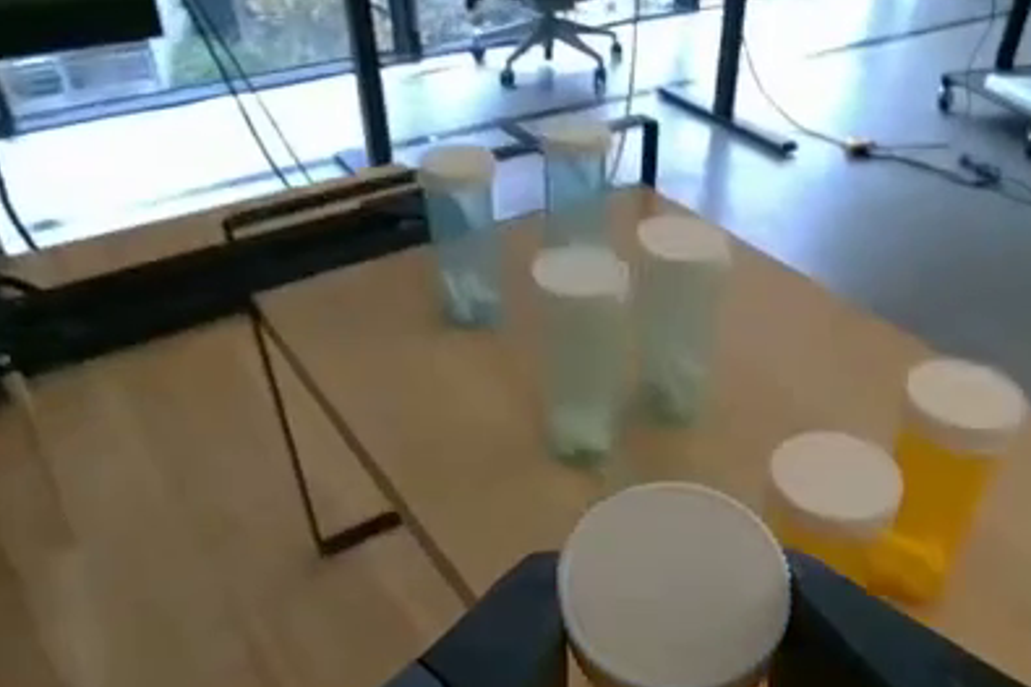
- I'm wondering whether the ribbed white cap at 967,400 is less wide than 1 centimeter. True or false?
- false
